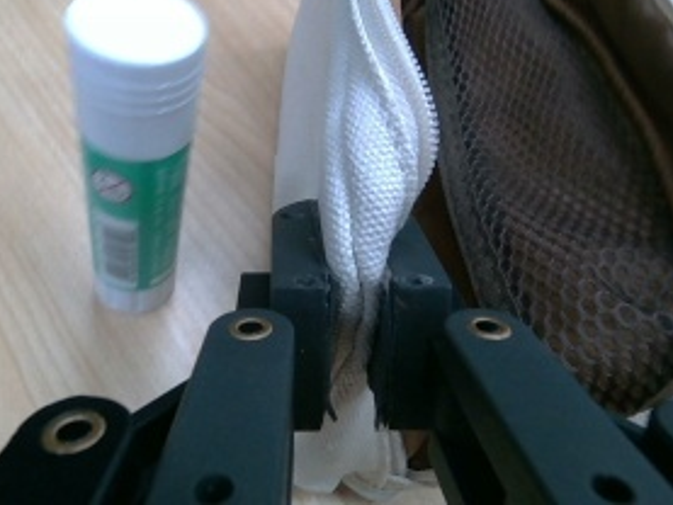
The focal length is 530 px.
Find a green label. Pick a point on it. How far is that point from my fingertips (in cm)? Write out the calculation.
Where the fingertips would meet: at (336, 254), depth ≈ 11.2 cm
Green label: at (134, 190), depth ≈ 11.7 cm
Ahead = object depth − fingertip depth = 11.7 − 11.2 = 0.5 cm
Right of the fingertips ≈ -4.4 cm
Down from the fingertips ≈ -1.4 cm
Straight-line distance = √(ahead² + right² + down²) = √(0.5² + (-4.4)² + (-1.4)²) = 4.6 cm
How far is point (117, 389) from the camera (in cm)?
14.9
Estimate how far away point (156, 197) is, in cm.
12.2
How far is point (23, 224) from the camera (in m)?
0.174
